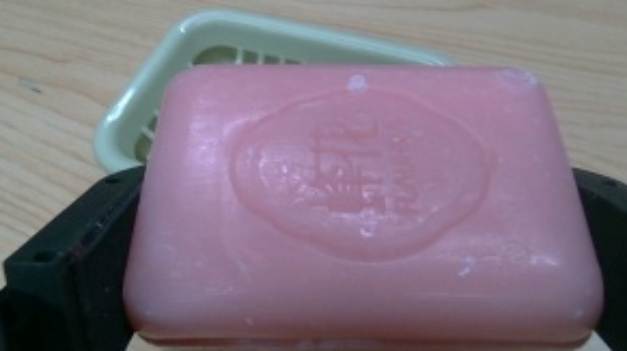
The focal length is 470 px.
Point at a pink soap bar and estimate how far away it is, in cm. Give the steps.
Location: (360, 216)
Endpoints: (142, 205), (581, 210)
Span in pixels = sqrt((581 - 142)^2 + (210 - 205)^2) = 439 px
True span ≈ 7.3 cm
Depth = focal length * true span / span in pixels = 470 * 7.3 / 439 = 7.8 cm
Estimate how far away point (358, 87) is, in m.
0.09
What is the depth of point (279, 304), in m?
0.07
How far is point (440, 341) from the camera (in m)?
0.07
